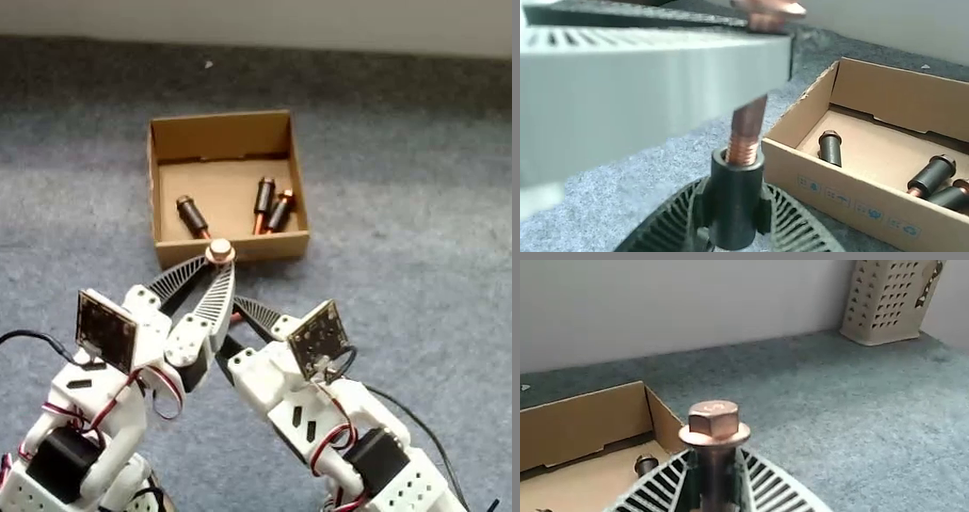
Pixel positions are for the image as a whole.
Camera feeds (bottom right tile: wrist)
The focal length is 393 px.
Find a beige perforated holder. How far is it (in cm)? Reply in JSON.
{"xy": [887, 290], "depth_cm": 60.3}
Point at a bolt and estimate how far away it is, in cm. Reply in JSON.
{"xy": [713, 487], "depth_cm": 11.9}
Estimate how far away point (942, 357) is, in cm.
64.9
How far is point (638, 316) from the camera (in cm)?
50.6
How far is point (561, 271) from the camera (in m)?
0.436
